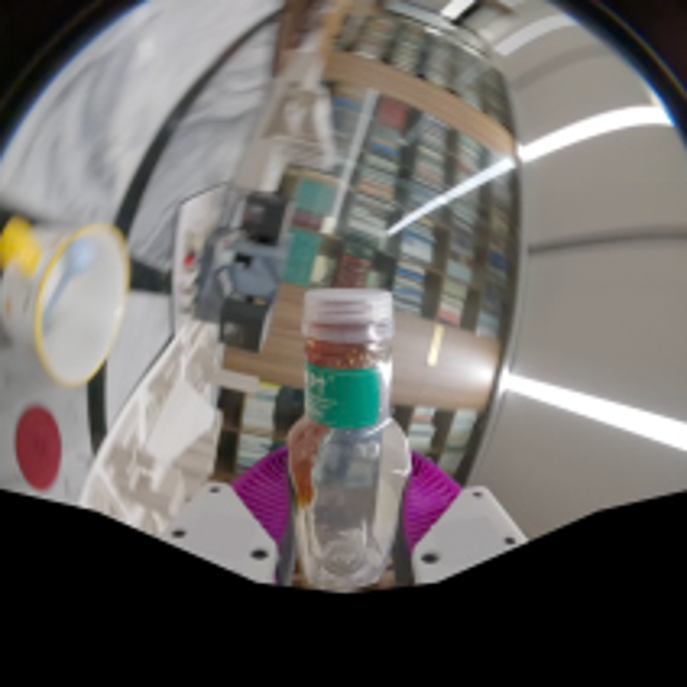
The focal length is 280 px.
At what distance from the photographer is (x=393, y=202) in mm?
2253

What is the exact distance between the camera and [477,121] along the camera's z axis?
7.649ft

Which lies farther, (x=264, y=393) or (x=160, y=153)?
(x=264, y=393)

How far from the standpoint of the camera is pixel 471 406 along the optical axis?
8.837 ft

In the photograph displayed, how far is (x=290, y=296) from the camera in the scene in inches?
83.48

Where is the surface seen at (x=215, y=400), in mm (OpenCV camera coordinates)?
(-620, 277, 1259)

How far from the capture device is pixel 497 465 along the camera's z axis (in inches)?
99.48

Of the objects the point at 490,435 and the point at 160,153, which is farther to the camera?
the point at 490,435

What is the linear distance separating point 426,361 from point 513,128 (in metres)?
3.620

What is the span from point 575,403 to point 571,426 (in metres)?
0.207

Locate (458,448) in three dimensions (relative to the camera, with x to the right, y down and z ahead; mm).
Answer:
(1228, 1138, 2720)

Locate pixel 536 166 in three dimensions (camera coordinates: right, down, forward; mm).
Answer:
(2369, -2153, 2311)

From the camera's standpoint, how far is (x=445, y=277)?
96.34 inches

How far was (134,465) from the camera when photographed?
29.7 centimetres

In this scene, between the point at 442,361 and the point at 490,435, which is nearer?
the point at 442,361

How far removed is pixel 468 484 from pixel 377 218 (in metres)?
2.973

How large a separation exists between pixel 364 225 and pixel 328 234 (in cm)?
32.0

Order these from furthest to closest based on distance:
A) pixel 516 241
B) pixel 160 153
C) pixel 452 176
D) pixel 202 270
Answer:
1. pixel 516 241
2. pixel 452 176
3. pixel 202 270
4. pixel 160 153

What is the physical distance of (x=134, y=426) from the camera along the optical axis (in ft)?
1.179

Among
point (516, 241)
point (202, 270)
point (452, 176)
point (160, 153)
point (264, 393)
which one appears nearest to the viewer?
point (160, 153)

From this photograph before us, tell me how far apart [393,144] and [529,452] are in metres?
3.272

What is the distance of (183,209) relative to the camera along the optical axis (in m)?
0.383

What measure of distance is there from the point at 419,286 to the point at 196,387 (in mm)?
2058
